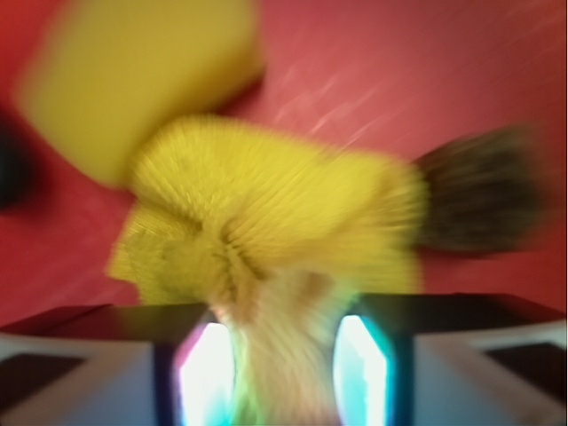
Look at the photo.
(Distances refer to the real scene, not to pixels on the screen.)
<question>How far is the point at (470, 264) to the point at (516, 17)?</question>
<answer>10.6 centimeters</answer>
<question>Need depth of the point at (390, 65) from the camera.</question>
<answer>10.5 centimeters</answer>
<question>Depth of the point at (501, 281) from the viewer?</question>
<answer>10.6 centimeters</answer>
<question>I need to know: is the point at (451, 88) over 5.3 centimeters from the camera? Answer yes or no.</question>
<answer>Yes</answer>
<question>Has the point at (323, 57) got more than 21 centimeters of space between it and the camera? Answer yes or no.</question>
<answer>No</answer>
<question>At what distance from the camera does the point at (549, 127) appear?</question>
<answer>10.7 centimeters</answer>
